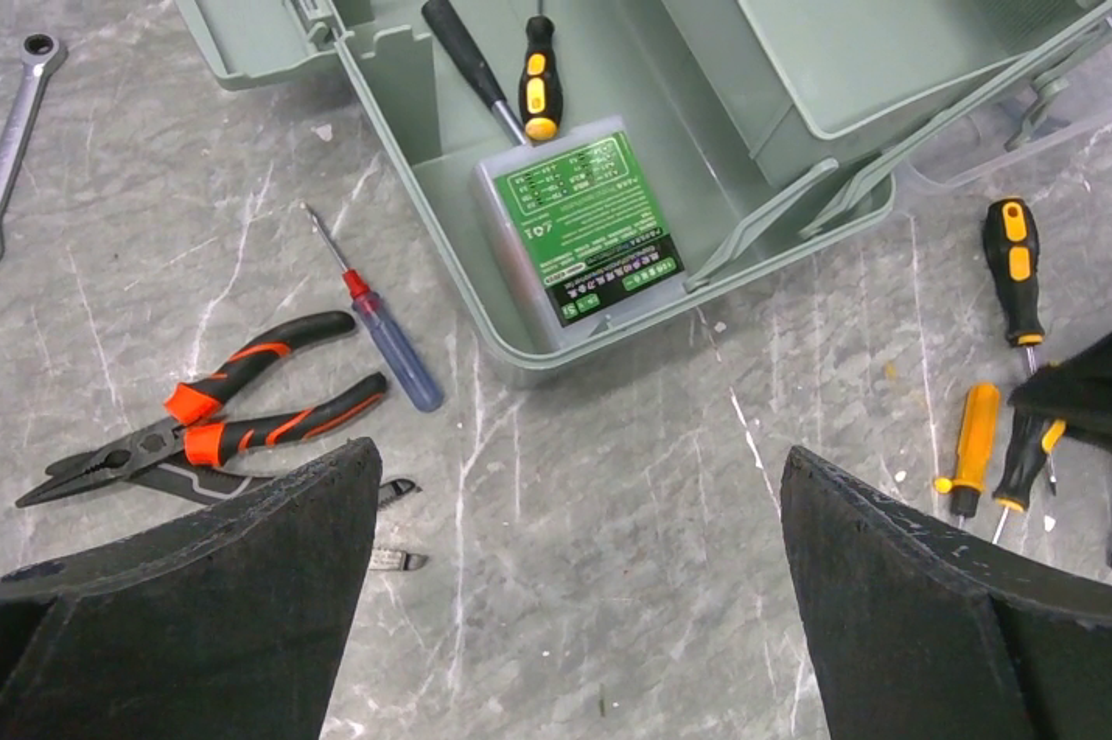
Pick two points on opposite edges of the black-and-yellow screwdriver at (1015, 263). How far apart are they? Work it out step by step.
Physical size ~ 10.1 cm
Edges: (1001, 201), (1036, 348)
Size in the image = sqrt((1036 - 1001)**2 + (348 - 201)**2) = 151 px
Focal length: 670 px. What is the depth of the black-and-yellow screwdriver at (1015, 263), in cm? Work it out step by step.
Depth = focal length * physical size / size in the image = 670 * 10.1 / 151 = 44.8 cm
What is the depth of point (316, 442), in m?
0.343
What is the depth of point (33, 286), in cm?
33.4
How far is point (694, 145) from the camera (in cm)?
42.7
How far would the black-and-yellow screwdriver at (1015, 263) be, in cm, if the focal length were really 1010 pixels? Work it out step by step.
Depth = focal length * physical size / size in the image = 1010 * 10.1 / 151 = 67.6 cm
